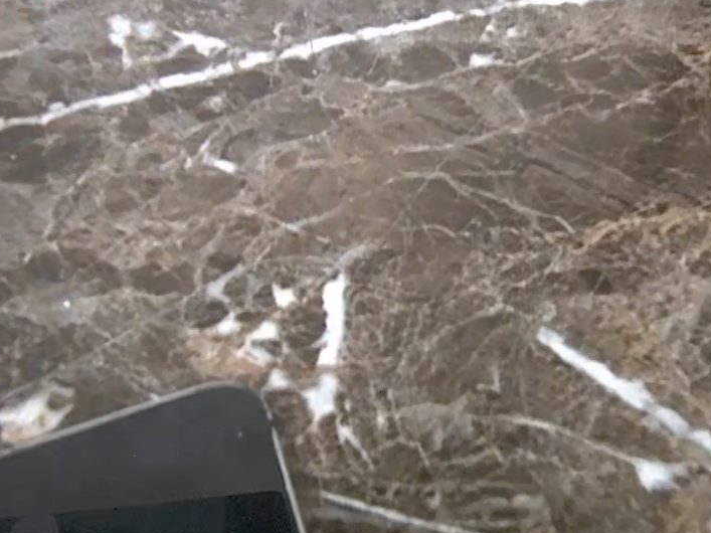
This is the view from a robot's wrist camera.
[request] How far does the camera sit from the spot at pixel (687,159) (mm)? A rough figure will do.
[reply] 205 millimeters
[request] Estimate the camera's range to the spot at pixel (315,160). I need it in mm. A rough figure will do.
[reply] 207 millimeters
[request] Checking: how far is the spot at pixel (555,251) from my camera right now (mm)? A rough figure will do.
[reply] 186 millimeters
